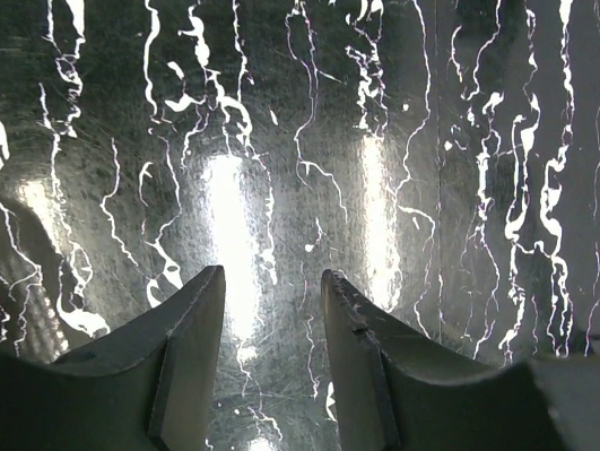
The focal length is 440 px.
Of pixel 496,67 and pixel 163,118, which lies nearer to the camera?

Pixel 163,118

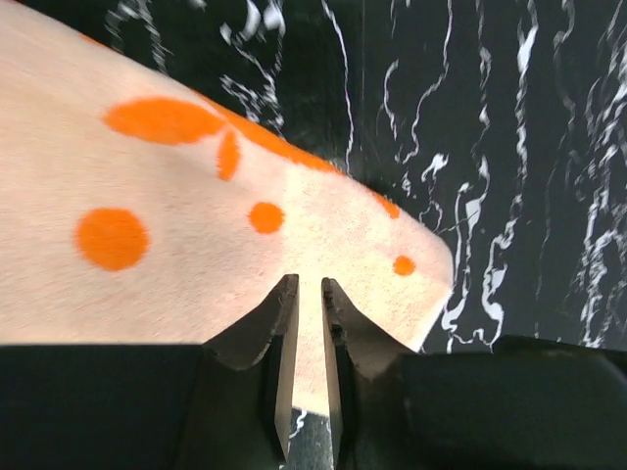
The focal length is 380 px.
Of pixel 585,54 and pixel 303,245, which lies nearer to the camera?

Pixel 303,245

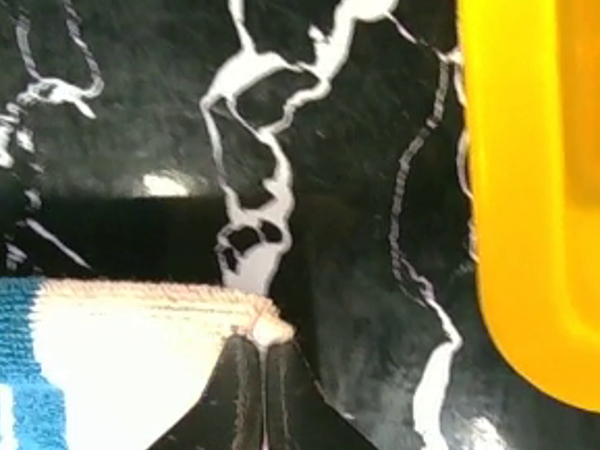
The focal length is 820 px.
Of pixel 551,254 and pixel 405,106, which lies nearer to the camera?

Pixel 551,254

